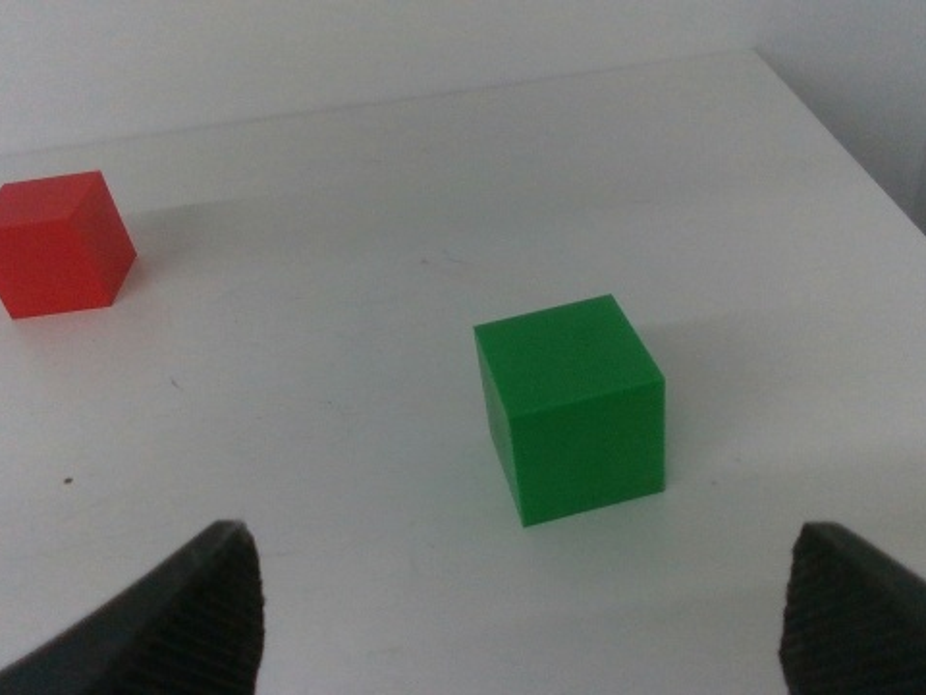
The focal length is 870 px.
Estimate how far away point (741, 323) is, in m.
0.36
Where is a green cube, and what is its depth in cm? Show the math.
Pixel: (571, 408)
Edges: (554, 308), (601, 505)
Apparent size = sqrt((601 - 554)^2 + (505 - 308)^2) = 203 px
Physical size: about 6.8 cm
Depth = focal length * physical size / apparent size = 870 * 6.8 / 203 = 29.1 cm
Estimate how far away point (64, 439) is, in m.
0.36
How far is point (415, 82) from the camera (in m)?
0.60
